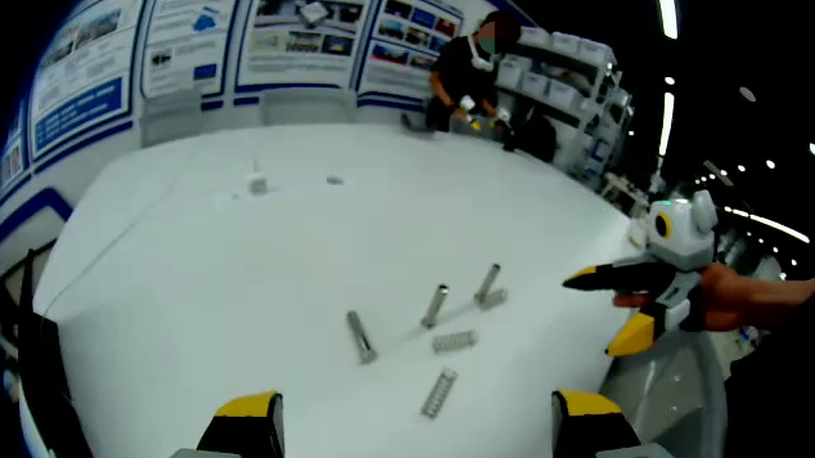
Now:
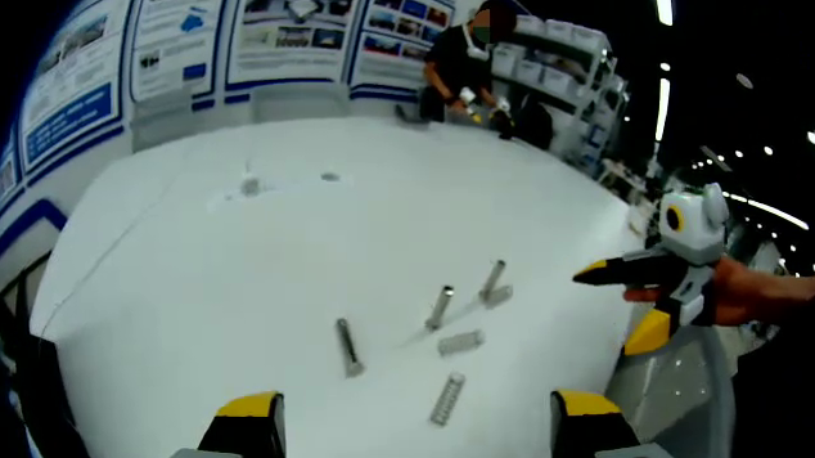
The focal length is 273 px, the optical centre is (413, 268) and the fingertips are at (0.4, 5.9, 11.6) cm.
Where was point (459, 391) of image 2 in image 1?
[450, 387]
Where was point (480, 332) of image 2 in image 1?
[473, 333]
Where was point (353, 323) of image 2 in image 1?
[361, 315]
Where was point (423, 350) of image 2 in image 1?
[418, 347]
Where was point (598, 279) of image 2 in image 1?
[587, 285]
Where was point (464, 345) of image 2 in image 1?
[458, 344]
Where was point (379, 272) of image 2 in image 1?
[380, 271]
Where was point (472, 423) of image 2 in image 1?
[464, 419]
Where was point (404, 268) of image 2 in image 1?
[403, 269]
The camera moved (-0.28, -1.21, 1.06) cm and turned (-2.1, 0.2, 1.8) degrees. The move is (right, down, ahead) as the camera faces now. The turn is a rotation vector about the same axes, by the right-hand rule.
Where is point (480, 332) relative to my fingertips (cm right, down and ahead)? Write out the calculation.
Match in image 1: (473, 333)
Lens distortion: too large to triangulate
Estimated depth: about 29.2 cm
Right of the camera: about 7.5 cm
Down from the camera: about 7.1 cm
From the fingertips = (right, down, depth) - fingertips = (7.5, 7.1, 29.2) - (0.4, 5.9, 11.6) = (7.1, 1.2, 17.6) cm
Would closing now pinch that exact spot? no
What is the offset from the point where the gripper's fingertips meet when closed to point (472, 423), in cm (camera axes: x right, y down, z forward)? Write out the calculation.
Match in image 1: (464, 419)
Lens distortion: too large to triangulate
Estimated depth: about 21.9 cm
Right of the camera: about 5.5 cm
Down from the camera: about 14.3 cm
From the fingertips = (right, down, depth) - fingertips = (5.5, 14.3, 21.9) - (0.4, 5.9, 11.6) = (5.1, 8.4, 10.3) cm
Would closing now pinch that exact spot? no
